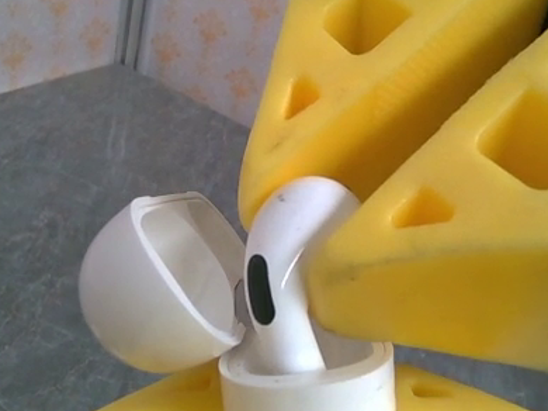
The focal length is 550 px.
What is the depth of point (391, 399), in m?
0.064
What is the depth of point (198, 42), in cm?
84.5
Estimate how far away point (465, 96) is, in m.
0.085
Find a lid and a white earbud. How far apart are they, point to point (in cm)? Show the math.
Lid: pixel (162, 272), depth ≈ 5.7 cm
White earbud: pixel (311, 206), depth ≈ 6.8 cm
Difference in the image plane ≈ 1.7 cm
Depth difference = 6.8 - 5.7 = 1.1 cm
Distance = √(difference in the image plane² + depth difference²) = √(1.7² + 1.1²) = 2.0 cm
